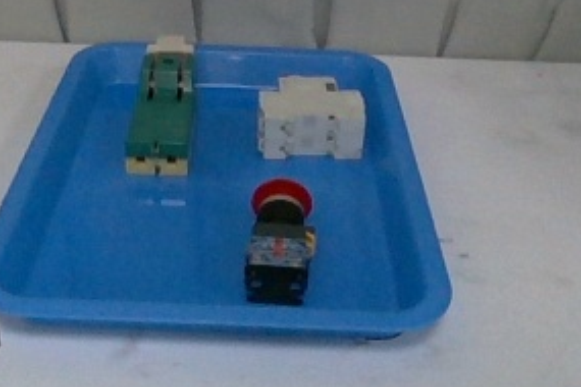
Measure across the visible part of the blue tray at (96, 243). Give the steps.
Physical size ≈ 26.2 cm
Edge pixels: (15, 179), (424, 198)
Apparent size = √((424 - 15)² + (198 - 179)²) = 409 px
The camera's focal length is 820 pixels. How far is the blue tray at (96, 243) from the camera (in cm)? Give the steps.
Depth = focal length · physical size / apparent size = 820 · 26.2 / 409 = 52.5 cm
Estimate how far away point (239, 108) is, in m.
0.664
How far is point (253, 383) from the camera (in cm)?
42.6
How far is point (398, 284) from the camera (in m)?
0.484
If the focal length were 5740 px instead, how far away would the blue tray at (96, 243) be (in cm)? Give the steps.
Depth = focal length · physical size / apparent size = 5740 · 26.2 / 409 = 367.7 cm
